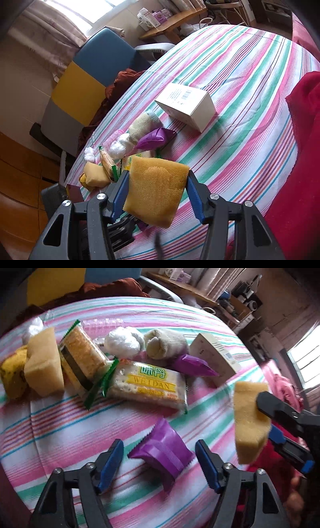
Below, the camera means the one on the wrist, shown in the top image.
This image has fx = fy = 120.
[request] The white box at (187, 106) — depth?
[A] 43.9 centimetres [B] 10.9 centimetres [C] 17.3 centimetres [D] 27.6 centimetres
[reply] [C]
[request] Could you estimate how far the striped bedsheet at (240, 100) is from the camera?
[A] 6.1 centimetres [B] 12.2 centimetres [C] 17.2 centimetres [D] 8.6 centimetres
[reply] [C]
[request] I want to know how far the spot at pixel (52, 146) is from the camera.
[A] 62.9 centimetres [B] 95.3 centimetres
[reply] [B]
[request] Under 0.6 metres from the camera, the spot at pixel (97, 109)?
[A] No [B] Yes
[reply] [A]
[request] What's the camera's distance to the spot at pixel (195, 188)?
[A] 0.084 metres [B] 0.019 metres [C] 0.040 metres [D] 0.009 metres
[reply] [A]
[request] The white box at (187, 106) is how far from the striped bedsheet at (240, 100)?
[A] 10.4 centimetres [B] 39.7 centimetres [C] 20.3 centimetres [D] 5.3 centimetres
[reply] [A]
